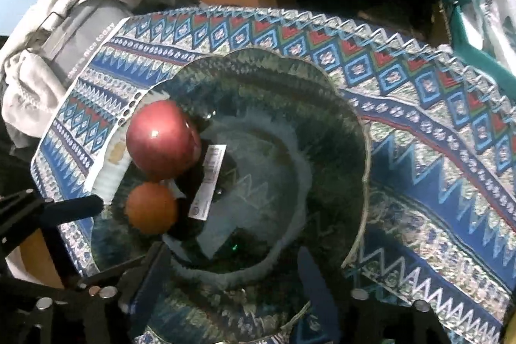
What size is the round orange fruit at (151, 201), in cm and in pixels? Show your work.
Real size ≈ 4.6 cm
Edges: (151, 182), (151, 234)
Apparent size = 234 - 182 = 52 px
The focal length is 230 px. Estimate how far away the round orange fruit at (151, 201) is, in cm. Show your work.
Distance from the camera = focal length × real size / apparent size = 230 × 4.6 / 52 = 20.3 cm
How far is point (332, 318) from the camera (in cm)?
6.7
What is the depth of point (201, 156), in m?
0.228
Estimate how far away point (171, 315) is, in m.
0.182
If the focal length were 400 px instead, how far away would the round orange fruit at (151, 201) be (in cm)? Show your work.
Distance from the camera = focal length × real size / apparent size = 400 × 4.6 / 52 = 35.4 cm
